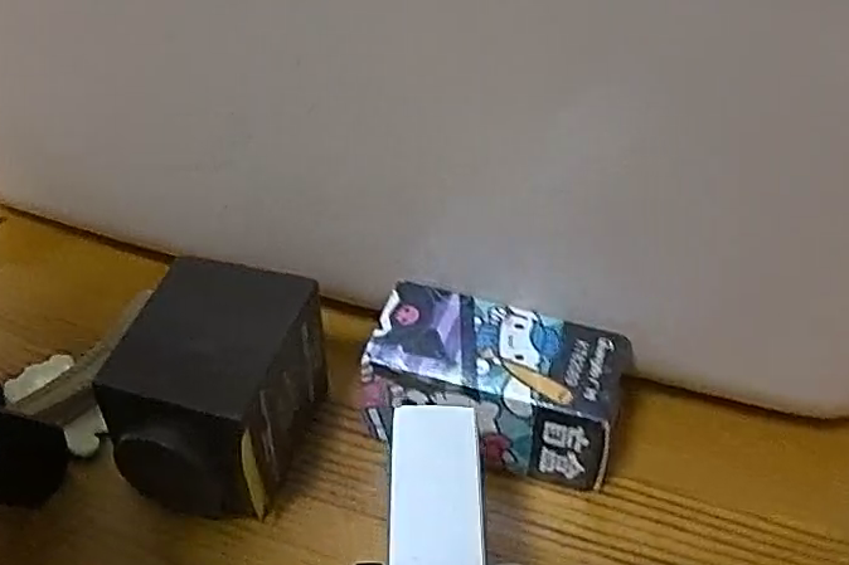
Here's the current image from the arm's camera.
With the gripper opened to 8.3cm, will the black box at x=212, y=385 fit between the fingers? Yes
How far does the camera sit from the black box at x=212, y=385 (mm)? 172mm
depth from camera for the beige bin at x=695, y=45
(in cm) 14.0cm
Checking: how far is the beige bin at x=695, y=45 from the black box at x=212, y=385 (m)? 0.105m
